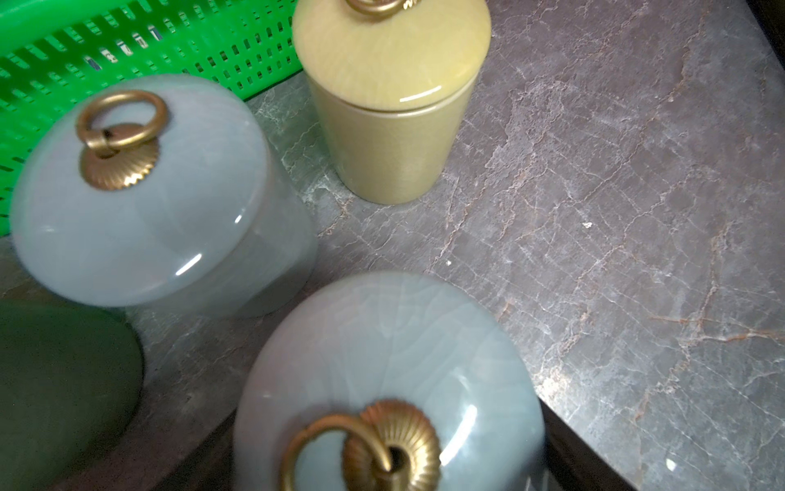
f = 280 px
In the wrist camera image, the vertical offset of the pale blue canister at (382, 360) from the gripper's pointing line is 0.03 metres up.
